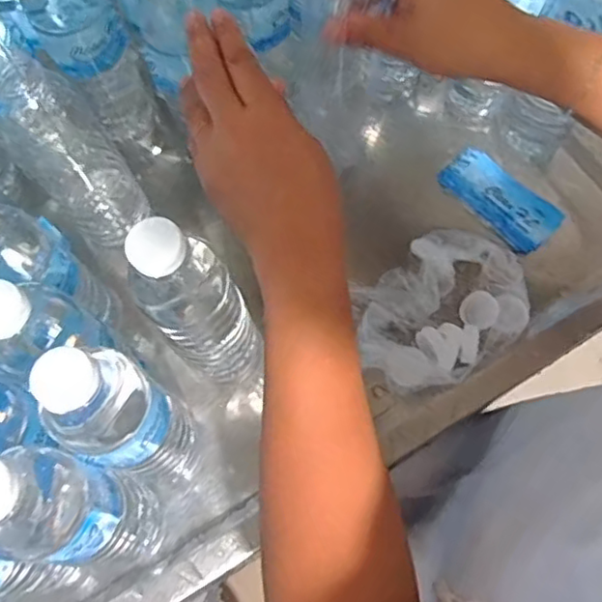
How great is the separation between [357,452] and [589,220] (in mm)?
354

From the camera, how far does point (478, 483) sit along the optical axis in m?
0.402

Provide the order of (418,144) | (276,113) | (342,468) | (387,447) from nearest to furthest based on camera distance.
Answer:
(342,468), (276,113), (387,447), (418,144)

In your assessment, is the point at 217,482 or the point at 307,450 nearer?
the point at 307,450

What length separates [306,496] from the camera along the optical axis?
12.24 inches

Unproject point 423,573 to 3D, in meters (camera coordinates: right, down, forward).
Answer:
(0.074, 0.164, 0.373)

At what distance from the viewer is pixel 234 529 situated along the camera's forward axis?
466 mm

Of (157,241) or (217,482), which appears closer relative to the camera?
(157,241)

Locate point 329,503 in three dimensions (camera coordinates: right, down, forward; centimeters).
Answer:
(1.4, 10.0, 30.8)

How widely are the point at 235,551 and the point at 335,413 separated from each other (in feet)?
0.627

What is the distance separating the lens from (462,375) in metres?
0.488

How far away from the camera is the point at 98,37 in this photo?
1.548 feet

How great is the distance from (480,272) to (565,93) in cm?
18.8

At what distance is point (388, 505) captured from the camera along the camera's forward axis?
1.046 ft

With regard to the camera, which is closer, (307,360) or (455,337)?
(307,360)

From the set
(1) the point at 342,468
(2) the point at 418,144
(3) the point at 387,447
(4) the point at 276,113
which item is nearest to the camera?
(1) the point at 342,468

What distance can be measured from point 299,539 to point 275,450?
0.147 ft

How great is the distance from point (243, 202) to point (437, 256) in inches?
9.28

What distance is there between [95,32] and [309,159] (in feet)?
0.782

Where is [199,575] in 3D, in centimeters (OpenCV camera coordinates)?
(-7.3, 19.9, 45.5)

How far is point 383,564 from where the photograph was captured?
0.295 m

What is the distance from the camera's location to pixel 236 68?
0.348 m

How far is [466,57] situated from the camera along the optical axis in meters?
0.364
